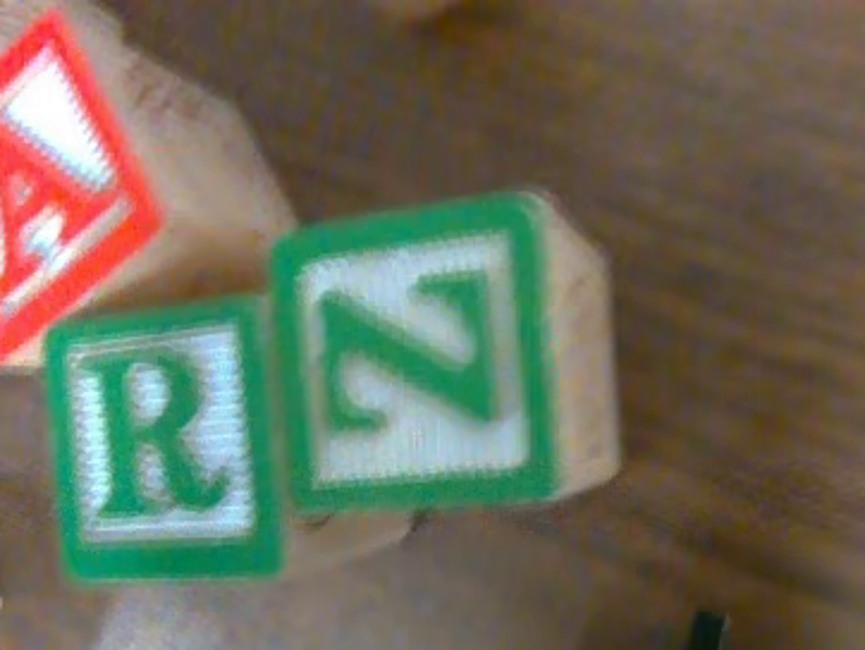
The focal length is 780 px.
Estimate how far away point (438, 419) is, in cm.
7.6
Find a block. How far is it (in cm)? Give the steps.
Pixel: (445, 299)
Edge pixels: (434, 206), (456, 504)
Size in pixels = √((456 - 434)² + (504 - 206)²) = 299 px
Actual size ≈ 2.9 cm
Distance = focal length · actual size / size in pixels = 780 · 2.9 / 299 = 7.6 cm
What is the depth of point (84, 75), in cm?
8.5
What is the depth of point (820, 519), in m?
0.10
